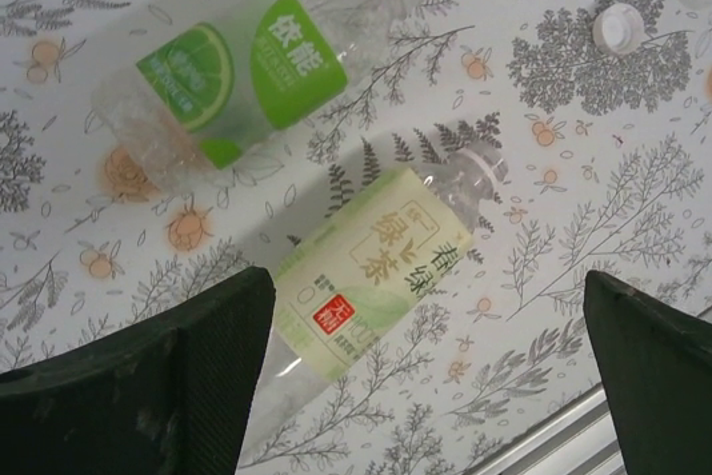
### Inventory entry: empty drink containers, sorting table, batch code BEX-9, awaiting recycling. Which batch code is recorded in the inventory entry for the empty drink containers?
The recorded batch code is BEX-9.

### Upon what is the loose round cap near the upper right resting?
The cap is resting on the surface decorated with a plant pattern.

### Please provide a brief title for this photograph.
Plastic Bottles on a Plant-Patterned Surface

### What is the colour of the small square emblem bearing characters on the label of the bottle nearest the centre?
Red

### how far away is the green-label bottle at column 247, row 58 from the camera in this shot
0.221 metres.

